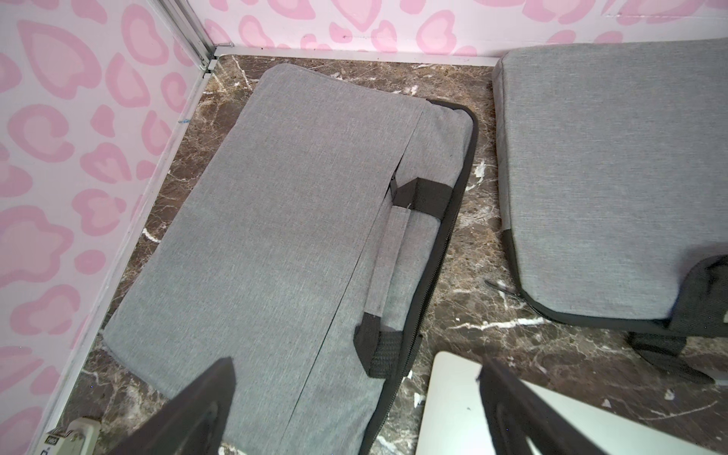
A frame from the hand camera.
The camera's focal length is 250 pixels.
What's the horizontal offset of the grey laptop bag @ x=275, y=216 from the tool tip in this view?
88 mm to the left.
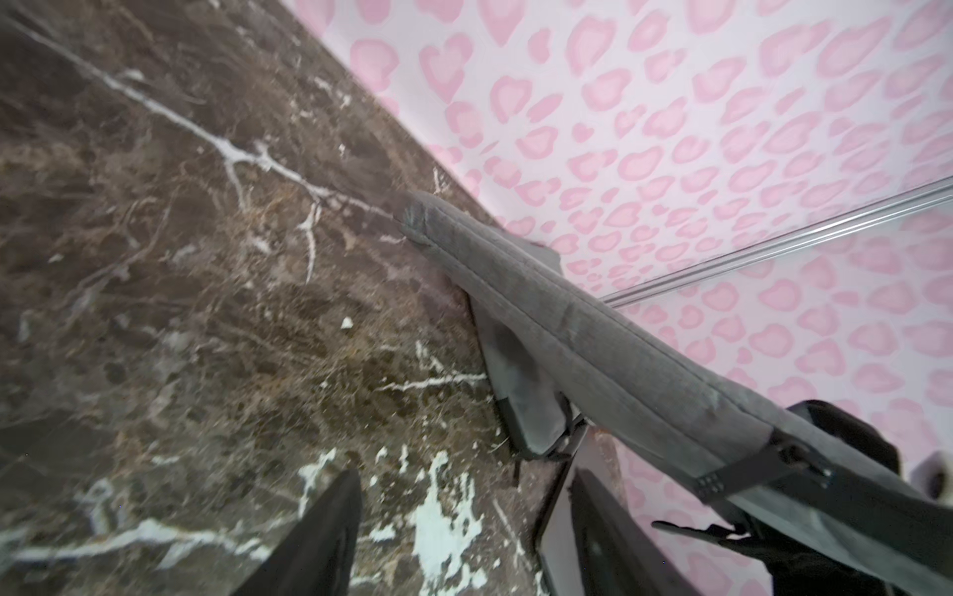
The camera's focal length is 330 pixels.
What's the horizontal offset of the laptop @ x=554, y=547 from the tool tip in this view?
108 mm to the right.
